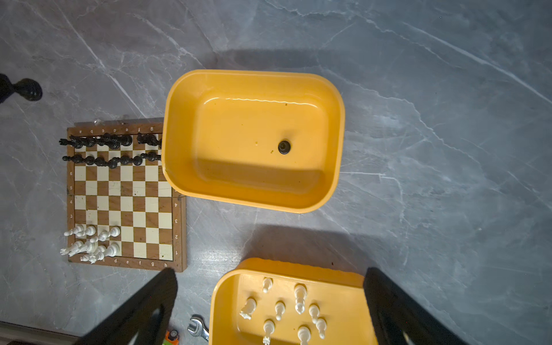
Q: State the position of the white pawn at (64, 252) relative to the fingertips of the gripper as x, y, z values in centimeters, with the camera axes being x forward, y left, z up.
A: (24.3, 35.7, -8.9)
